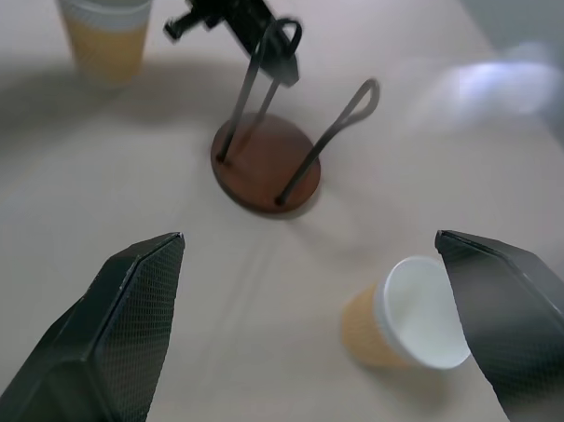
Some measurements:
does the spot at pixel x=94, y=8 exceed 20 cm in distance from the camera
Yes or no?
yes
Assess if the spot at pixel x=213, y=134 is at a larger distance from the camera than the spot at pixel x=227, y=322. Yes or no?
yes
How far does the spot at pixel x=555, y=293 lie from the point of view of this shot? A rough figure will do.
about 7 cm
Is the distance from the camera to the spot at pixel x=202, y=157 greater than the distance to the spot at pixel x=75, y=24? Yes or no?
yes
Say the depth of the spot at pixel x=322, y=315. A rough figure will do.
about 31 cm
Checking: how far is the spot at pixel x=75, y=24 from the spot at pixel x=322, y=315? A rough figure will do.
about 30 cm
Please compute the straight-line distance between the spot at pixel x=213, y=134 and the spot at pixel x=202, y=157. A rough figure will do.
about 3 cm
